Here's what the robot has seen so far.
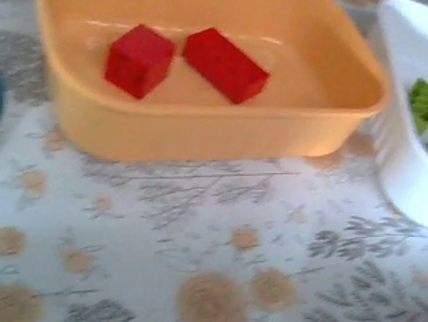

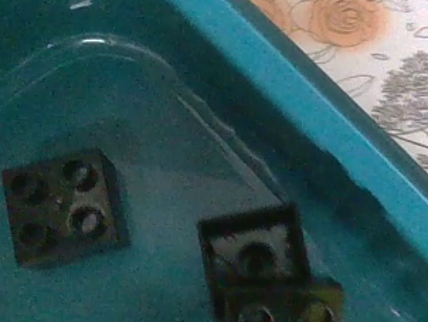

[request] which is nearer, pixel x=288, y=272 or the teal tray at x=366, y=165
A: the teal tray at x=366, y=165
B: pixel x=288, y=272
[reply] A
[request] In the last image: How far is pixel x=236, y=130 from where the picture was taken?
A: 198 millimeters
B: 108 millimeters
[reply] A
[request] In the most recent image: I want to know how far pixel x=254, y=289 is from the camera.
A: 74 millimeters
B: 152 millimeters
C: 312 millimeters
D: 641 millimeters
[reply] B
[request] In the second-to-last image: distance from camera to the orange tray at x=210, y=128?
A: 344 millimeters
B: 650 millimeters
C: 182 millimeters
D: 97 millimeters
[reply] A
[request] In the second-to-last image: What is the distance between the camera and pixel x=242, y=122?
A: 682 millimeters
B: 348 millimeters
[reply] B
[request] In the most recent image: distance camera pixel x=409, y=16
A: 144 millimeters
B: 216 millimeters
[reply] B
